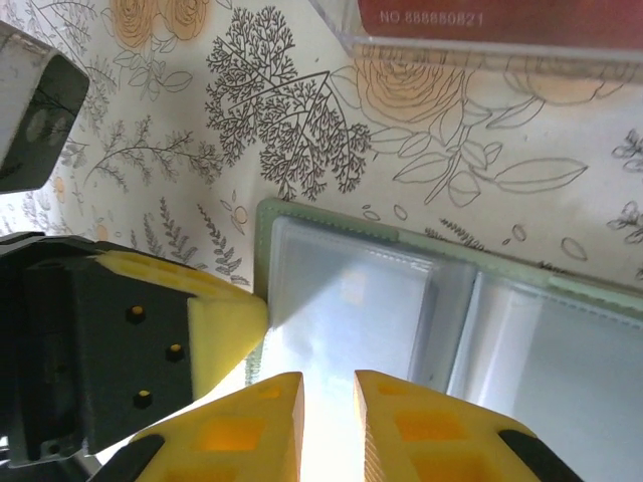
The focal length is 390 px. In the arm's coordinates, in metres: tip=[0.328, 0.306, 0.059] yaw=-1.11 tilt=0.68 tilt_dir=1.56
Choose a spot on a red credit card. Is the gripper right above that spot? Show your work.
Red credit card: at (586, 24)
Spot straight below the gripper: (390, 344)
Offset right in the picture: about 0.044 m
Offset up in the picture: about 0.083 m
Picture right, in the arm's axes = (cos(yaw), sin(yaw)) = (cos(-1.11), sin(-1.11)) = (0.445, -0.896)
Picture up, in the arm's axes = (-sin(yaw), cos(yaw)) = (0.896, 0.445)
Move = offset right * picture right + offset up * picture up = 0.044 * (0.445, -0.896) + 0.083 * (0.896, 0.445) = (0.094, -0.002) m
Target = tip + move = (0.328, 0.306) + (0.094, -0.002) = (0.422, 0.304) m
Length of the move = sqrt(0.094^2 + (-0.002)^2) = 0.094 m
Lined up (within 0.02 m)? 0.094 >= 0.02, so no
